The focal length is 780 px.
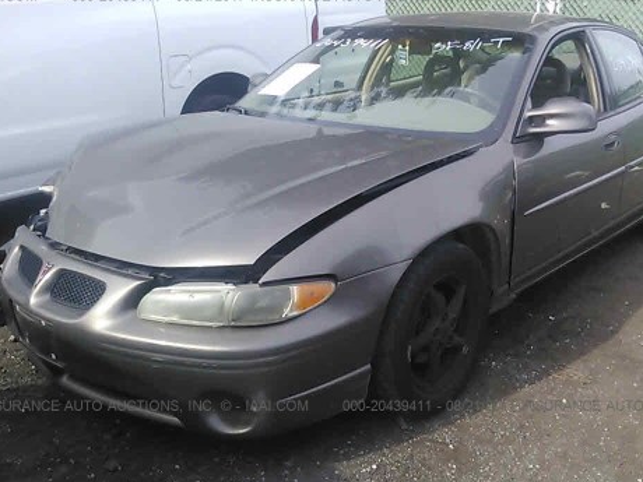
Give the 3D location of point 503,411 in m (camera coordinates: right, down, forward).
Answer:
(0.75, 0.70, 3.17)

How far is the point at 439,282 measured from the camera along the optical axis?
302 cm

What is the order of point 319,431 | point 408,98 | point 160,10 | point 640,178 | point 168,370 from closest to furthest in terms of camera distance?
1. point 168,370
2. point 319,431
3. point 408,98
4. point 640,178
5. point 160,10

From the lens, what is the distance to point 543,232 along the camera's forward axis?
360 centimetres

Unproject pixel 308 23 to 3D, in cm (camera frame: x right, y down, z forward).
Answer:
(-11, -181, 644)

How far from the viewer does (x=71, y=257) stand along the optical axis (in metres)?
2.75

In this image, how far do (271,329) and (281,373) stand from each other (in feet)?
0.49

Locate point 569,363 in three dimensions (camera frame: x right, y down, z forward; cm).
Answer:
(115, 57, 359)

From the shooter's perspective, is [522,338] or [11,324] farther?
[522,338]

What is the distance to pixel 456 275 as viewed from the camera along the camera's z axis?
3059 millimetres

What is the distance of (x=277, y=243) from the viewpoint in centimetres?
255

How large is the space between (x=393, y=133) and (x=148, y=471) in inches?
68.6

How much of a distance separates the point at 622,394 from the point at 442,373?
33.0 inches

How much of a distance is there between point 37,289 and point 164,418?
2.14ft

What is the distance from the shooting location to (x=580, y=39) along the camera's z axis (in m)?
4.10

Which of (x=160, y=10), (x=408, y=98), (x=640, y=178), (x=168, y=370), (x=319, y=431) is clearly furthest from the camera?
(x=160, y=10)

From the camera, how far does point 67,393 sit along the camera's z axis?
289 centimetres

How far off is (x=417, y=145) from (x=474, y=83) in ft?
2.03

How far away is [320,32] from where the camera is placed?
21.8ft

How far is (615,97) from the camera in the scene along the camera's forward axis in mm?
4207

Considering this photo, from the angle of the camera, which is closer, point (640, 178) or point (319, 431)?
point (319, 431)

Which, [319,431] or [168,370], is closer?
[168,370]

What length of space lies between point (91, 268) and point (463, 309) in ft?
4.87
